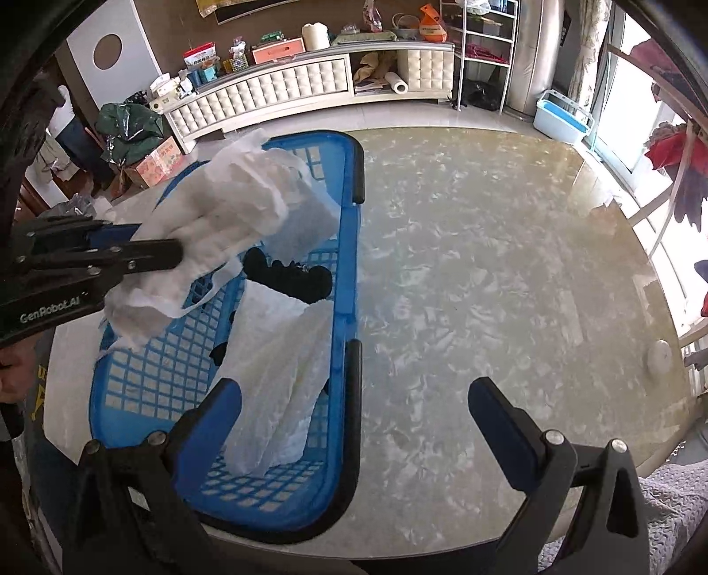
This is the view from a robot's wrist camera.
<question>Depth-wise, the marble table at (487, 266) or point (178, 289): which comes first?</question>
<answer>point (178, 289)</answer>
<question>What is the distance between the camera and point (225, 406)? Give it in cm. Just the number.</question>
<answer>9.2</answer>
